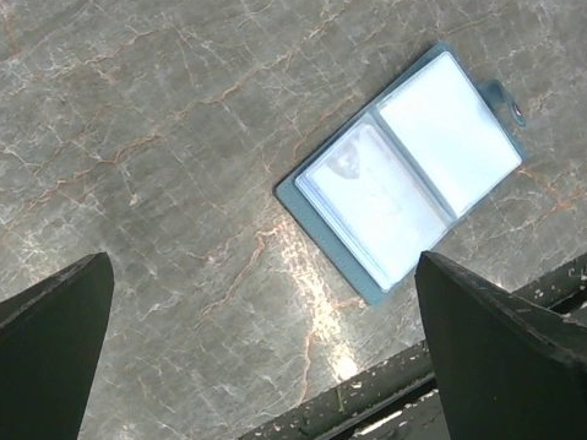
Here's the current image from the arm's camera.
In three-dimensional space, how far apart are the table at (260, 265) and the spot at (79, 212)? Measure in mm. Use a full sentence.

distance from the table at (260, 265) to the spot at (79, 212) is roughly 113 millimeters

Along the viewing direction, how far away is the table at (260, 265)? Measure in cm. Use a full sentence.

In this image, the depth of the table at (260, 265) is roughly 33.6 centimeters.

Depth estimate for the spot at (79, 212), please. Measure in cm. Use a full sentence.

The camera sees the spot at (79, 212) at a depth of 30.2 centimeters.

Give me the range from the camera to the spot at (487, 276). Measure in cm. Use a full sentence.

Looking through the camera, the spot at (487, 276) is about 38.6 centimeters away.

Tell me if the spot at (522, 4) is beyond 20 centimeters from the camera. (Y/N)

Y.

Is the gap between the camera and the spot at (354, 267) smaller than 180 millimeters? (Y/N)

N.

